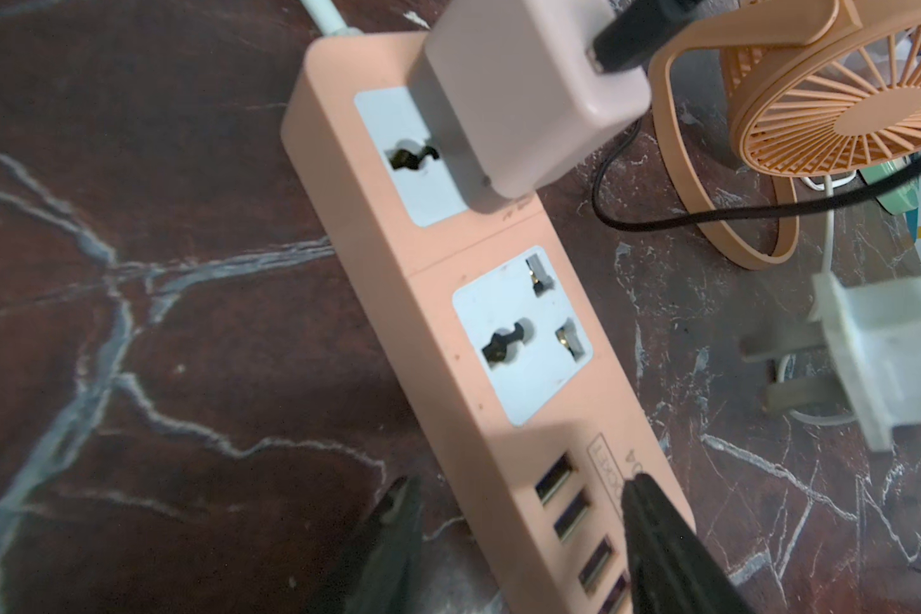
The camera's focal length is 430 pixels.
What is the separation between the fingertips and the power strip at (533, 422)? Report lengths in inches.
0.6 in.

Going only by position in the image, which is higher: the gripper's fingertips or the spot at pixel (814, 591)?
The gripper's fingertips.

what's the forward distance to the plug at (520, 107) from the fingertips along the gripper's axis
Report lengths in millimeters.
27 mm.

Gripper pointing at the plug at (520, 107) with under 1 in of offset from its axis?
Nope.

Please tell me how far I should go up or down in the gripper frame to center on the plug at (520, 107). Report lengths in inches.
2.9 in up.

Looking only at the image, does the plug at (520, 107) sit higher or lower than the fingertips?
Higher.

